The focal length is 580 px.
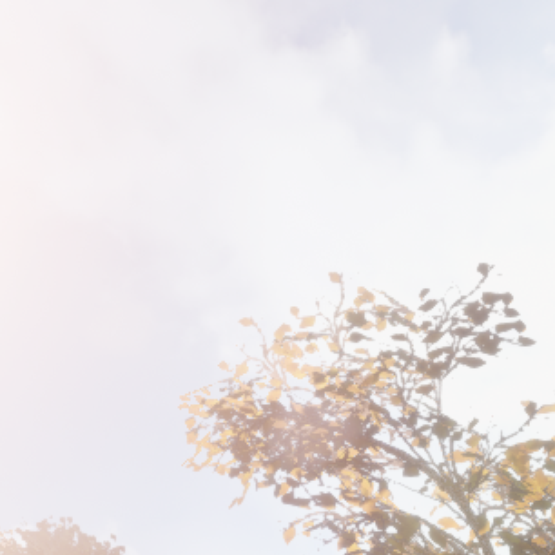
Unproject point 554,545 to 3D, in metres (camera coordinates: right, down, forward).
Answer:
(8.64, 8.63, 18.45)

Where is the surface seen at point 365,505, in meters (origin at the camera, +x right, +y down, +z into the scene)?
(3.82, 10.29, 25.11)

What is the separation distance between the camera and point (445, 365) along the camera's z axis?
22.8 meters

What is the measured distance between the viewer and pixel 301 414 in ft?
86.9

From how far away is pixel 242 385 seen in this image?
27513 mm

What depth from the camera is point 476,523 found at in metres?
25.6

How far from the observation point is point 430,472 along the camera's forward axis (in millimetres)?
25533

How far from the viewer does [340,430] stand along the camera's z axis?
2598cm

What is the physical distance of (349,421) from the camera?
2440 cm

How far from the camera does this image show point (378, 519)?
995 inches

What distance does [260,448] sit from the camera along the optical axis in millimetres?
27743
